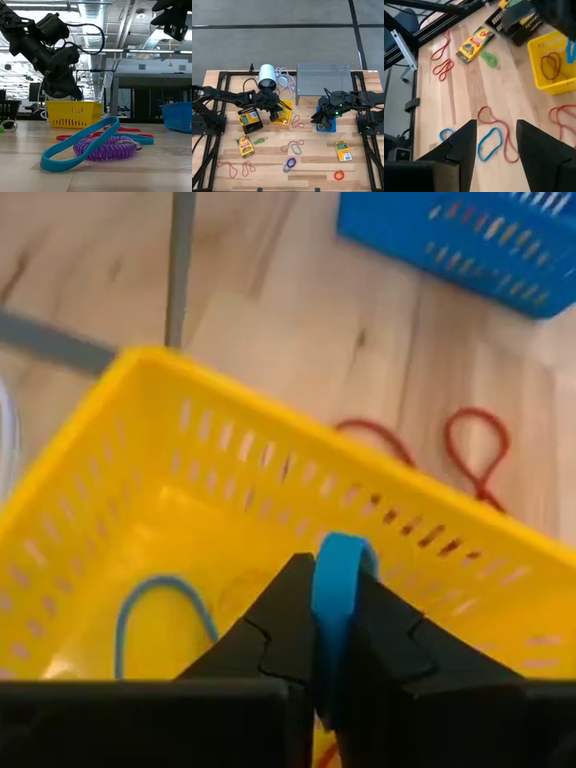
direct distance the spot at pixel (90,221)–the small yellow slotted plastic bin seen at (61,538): 18 cm
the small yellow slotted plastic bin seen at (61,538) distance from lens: 14 cm
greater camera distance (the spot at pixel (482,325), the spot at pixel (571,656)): the spot at pixel (482,325)
